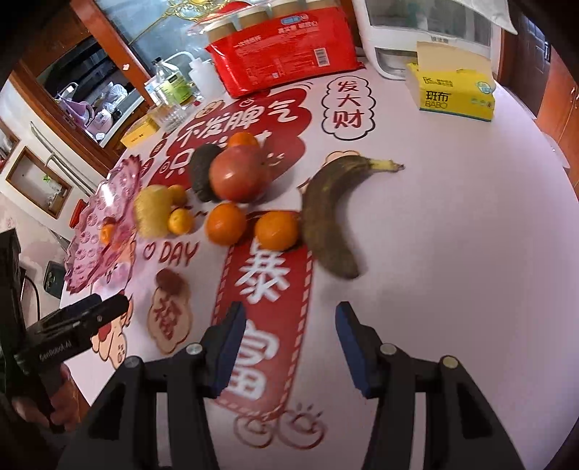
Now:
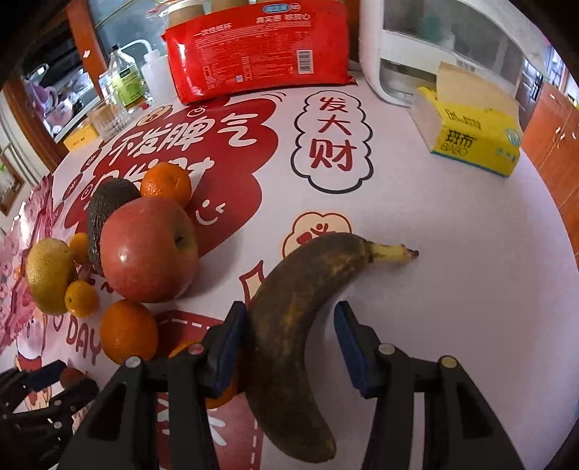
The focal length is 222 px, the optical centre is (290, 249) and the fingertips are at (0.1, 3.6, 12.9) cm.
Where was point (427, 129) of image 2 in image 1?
[414, 93]
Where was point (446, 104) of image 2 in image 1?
[423, 73]
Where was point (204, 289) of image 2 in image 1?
[274, 197]
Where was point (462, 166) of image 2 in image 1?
[445, 116]
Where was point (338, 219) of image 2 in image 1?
[353, 153]
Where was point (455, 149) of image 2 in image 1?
[436, 104]
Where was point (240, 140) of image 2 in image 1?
[285, 117]
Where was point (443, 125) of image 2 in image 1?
[421, 88]
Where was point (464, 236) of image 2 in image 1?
[443, 157]
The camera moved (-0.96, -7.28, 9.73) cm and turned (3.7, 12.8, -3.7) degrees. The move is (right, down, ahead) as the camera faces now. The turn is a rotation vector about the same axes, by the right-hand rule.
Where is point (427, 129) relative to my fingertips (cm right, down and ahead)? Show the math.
In image 1: (414, 93)
Lens distortion: too large to triangulate
Depth: about 18.9 cm
Right of the camera: about 15.6 cm
Down from the camera: about -13.5 cm
Offset = (right, down, depth) - fingertips = (15.6, -13.5, 18.9) - (0.1, 3.6, 12.9) = (15.5, -17.1, 6.0) cm
Between the fingers? no
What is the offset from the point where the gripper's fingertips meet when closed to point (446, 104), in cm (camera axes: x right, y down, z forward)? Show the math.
In image 1: (423, 73)
Lens distortion: too large to triangulate
Depth: about 15.8 cm
Right of the camera: about 17.1 cm
Down from the camera: about -15.9 cm
Offset = (right, down, depth) - fingertips = (17.1, -15.9, 15.8) - (0.1, 3.6, 12.9) = (17.0, -19.5, 2.9) cm
Between the fingers? no
